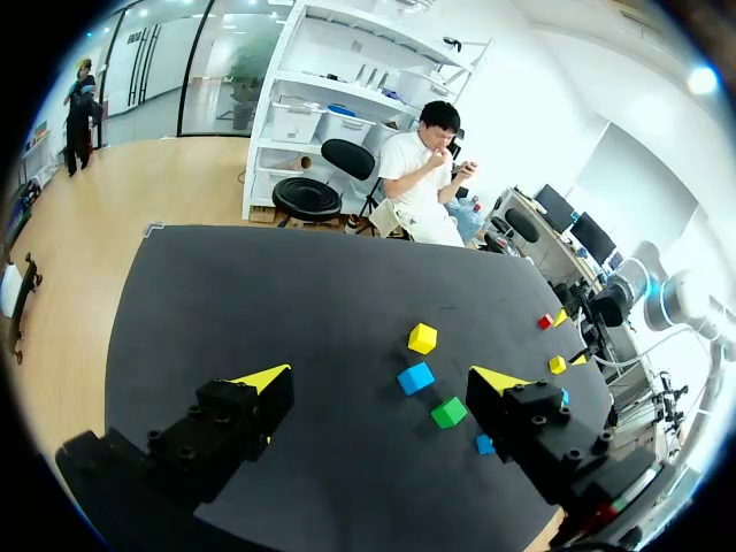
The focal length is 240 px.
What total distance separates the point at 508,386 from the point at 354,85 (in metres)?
1.554

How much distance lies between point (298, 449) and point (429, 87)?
167.3 centimetres

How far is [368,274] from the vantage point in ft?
1.369

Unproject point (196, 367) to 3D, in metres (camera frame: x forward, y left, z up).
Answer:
(0.200, 0.204, -0.097)

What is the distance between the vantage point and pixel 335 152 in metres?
1.017

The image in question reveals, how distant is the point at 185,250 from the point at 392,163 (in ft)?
3.815

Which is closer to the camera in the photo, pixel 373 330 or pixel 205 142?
pixel 373 330

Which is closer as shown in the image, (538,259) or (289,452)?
(289,452)

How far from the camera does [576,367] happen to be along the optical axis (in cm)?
50.0

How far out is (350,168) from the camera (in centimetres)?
101.1

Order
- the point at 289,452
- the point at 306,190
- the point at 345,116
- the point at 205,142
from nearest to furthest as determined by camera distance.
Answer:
the point at 289,452 < the point at 306,190 < the point at 345,116 < the point at 205,142

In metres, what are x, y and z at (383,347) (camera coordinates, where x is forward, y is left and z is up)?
(0.329, -0.006, -0.094)

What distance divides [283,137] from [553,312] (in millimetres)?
1512

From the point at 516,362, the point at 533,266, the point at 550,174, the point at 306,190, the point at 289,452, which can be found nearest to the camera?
the point at 289,452

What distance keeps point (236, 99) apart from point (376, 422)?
3.424 m

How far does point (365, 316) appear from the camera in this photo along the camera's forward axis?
0.353 meters

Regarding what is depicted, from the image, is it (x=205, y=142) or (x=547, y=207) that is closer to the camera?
(x=205, y=142)

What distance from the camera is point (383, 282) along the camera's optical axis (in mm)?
419

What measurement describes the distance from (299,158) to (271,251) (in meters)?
1.151

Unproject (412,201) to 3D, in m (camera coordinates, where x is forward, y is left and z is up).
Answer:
(1.323, -0.188, 0.451)

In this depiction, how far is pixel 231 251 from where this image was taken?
32.7 centimetres

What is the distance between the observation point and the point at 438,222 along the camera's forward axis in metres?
1.330

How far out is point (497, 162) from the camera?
2.301 meters
